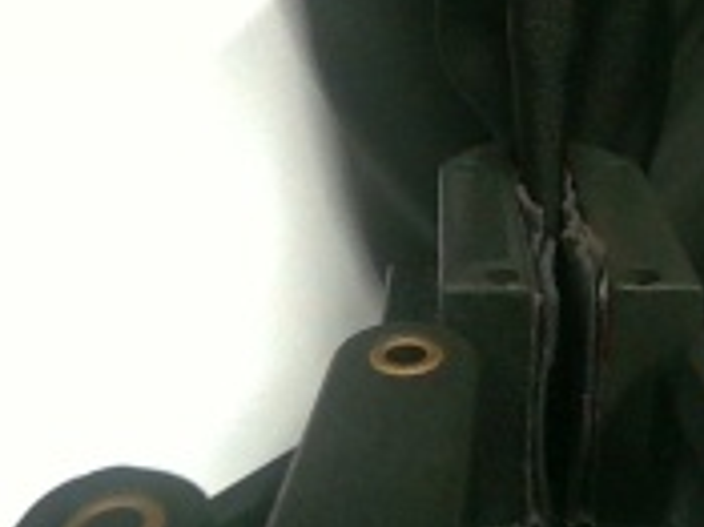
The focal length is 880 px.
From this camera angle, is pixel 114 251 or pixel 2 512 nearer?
pixel 2 512

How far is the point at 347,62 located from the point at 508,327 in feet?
0.534

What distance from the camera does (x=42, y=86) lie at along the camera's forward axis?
0.256 meters

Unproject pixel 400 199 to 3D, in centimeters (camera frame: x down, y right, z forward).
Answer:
(-1.6, 1.2, 21.1)

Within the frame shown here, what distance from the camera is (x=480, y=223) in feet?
0.308

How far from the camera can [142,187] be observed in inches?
9.07

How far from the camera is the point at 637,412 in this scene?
8.2cm

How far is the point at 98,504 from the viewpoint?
6.5 centimetres

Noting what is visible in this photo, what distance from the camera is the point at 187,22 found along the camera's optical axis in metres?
0.261

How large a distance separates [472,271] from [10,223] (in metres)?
0.177

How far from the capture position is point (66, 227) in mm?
227

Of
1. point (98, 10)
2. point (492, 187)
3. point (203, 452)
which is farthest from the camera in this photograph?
point (98, 10)

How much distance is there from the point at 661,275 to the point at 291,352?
0.419ft

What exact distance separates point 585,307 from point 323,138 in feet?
0.496

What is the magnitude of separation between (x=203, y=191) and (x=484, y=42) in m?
0.101

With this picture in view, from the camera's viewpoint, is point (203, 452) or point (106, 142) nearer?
point (203, 452)

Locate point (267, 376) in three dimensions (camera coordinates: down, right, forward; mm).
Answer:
(24, -18, 196)

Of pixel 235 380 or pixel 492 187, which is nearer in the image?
pixel 492 187

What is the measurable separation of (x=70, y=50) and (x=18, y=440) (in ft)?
0.389

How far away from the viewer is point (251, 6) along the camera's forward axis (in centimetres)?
25.9

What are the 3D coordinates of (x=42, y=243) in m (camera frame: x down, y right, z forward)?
(-0.006, -0.076, 0.226)

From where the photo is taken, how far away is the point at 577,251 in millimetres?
88

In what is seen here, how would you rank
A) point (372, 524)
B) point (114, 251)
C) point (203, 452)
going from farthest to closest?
point (114, 251), point (203, 452), point (372, 524)
